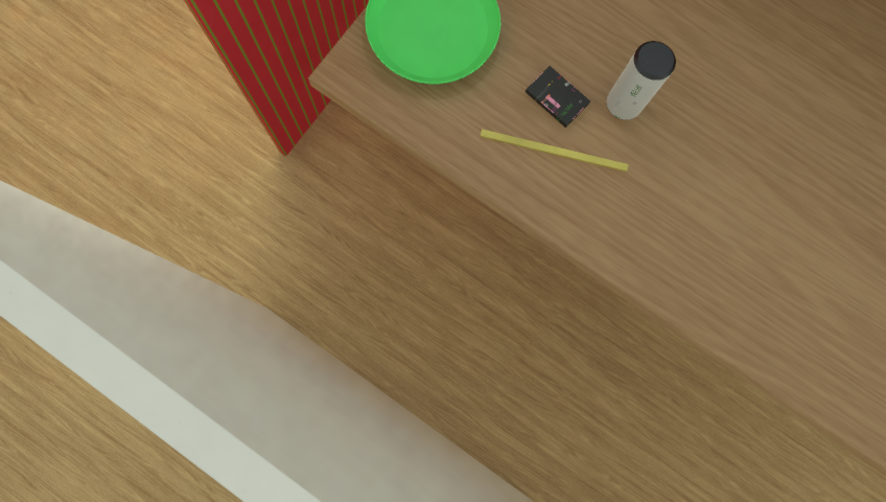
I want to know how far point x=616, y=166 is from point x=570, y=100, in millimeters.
115 mm
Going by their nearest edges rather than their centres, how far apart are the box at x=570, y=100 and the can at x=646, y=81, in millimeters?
25 mm
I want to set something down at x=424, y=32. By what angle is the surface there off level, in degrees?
0 degrees
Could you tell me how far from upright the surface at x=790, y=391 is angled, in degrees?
90 degrees
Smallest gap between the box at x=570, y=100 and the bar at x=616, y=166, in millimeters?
33 mm
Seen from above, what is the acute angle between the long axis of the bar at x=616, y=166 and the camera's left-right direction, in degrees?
14 degrees
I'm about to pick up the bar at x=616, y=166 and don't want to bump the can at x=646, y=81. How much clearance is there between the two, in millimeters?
64 mm
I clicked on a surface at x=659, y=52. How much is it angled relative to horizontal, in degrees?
0 degrees
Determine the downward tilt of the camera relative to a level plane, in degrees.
78 degrees
